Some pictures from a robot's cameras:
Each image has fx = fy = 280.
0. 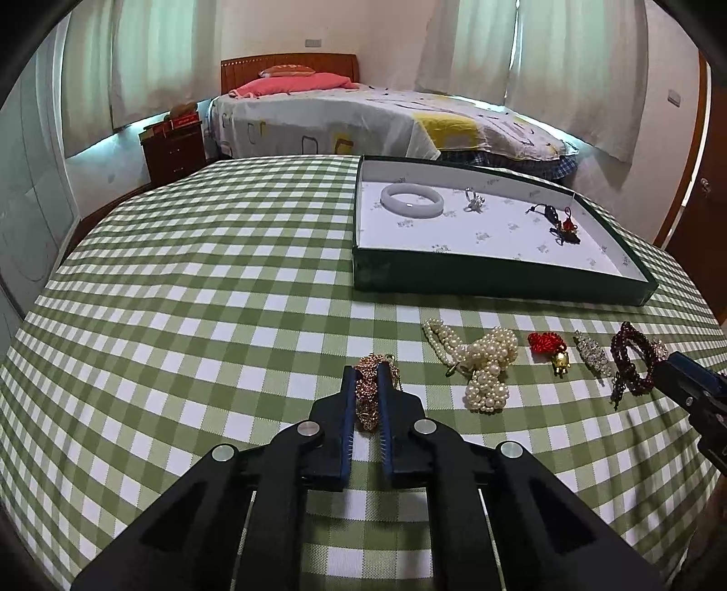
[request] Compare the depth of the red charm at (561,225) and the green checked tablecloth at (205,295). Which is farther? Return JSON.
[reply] {"result": "red charm"}
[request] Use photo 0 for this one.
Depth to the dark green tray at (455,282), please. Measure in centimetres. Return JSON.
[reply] {"result_cm": 18.2}
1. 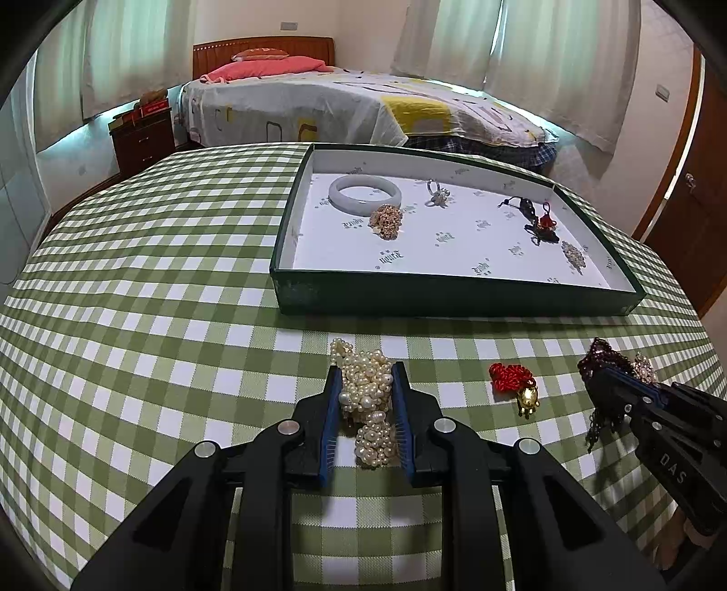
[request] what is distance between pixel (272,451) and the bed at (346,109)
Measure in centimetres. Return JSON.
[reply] {"result_cm": 60.4}
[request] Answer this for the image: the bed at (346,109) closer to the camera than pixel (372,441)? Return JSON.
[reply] {"result": false}
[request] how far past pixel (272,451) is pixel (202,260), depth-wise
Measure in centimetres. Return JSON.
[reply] {"result_cm": 11.5}
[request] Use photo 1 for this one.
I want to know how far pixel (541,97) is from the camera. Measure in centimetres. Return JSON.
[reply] {"result_cm": 101.3}
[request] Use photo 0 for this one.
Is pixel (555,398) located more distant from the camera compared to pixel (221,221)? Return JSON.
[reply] {"result": false}
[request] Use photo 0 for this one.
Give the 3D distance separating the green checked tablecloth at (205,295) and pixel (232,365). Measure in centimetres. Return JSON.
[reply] {"result_cm": 7.0}
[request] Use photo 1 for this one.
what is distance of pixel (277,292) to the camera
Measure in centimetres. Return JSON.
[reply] {"result_cm": 14.1}
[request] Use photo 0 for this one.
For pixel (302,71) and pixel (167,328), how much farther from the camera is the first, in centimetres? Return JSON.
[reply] {"result_cm": 138.6}
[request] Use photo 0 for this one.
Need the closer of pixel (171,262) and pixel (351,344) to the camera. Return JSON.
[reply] {"result": "pixel (351,344)"}
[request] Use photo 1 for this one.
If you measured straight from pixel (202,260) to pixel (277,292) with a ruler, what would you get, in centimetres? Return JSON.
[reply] {"result_cm": 8.8}
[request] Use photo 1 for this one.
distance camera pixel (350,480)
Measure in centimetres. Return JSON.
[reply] {"result_cm": 10.3}
